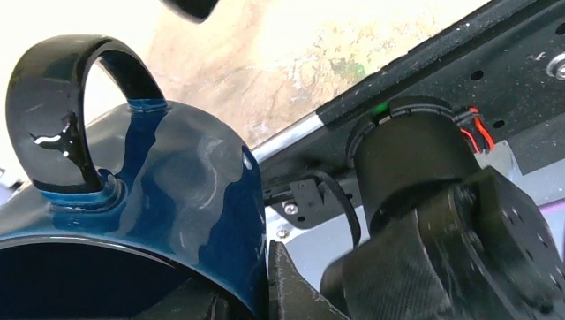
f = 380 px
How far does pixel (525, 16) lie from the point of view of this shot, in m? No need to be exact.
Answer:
Relative to the camera, pixel (525, 16) sits at a depth of 0.18m.
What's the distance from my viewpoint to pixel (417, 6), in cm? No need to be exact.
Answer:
Relative to the camera, pixel (417, 6) sits at a depth of 19cm.
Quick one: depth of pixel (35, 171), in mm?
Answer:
Relative to the camera, pixel (35, 171) sits at a depth of 78mm.
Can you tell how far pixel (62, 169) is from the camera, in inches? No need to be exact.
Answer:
The camera is separated from pixel (62, 169) by 3in.
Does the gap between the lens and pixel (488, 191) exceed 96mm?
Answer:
yes
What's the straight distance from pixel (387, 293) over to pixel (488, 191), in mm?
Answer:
Straight-line distance, pixel (387, 293) to pixel (488, 191): 54mm.
